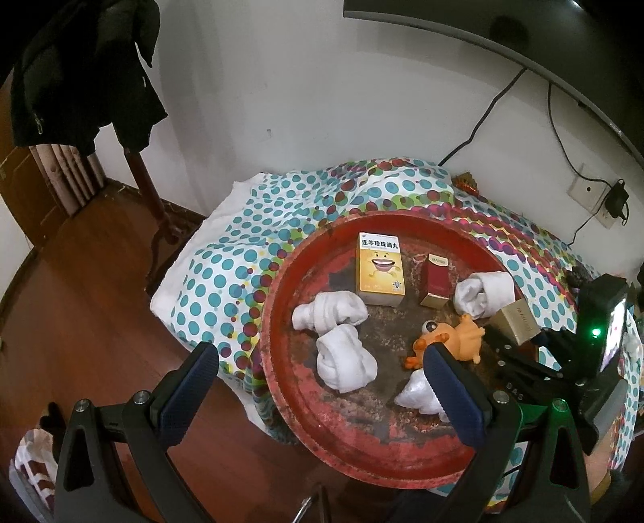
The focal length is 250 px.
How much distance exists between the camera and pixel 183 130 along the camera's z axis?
712 millimetres

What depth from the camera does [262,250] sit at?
17.45 inches

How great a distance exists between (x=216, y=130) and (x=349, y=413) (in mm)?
831

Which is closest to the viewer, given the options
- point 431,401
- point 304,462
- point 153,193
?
point 431,401

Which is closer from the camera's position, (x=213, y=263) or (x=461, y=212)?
(x=461, y=212)

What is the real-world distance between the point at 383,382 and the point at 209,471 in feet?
2.69

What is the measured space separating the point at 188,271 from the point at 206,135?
1.779ft

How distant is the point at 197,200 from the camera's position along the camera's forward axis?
3.341 ft

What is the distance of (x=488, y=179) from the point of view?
0.41 metres

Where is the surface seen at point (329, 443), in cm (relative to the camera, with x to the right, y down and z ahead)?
(0.8, 15.4, 18.6)

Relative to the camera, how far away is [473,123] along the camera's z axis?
0.34 m

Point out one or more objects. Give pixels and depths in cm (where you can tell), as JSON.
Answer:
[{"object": "dark red MARUBI box", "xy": [436, 281], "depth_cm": 26.8}, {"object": "tray", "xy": [290, 402], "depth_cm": 19.7}, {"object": "white plastic wad", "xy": [419, 394], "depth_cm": 18.6}, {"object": "polka-dot cloth", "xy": [242, 258], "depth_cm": 43.3}, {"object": "yellow medicine box", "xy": [379, 270], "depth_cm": 27.2}, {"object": "coat", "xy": [77, 77]}]

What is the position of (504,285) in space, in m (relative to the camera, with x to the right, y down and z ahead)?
(0.222, 0.015, 0.241)

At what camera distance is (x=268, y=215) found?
1.906 feet

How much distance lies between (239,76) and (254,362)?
0.67 m

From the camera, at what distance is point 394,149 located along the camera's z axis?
0.48 m

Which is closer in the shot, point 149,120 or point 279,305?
point 279,305

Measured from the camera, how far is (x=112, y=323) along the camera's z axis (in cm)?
86.4
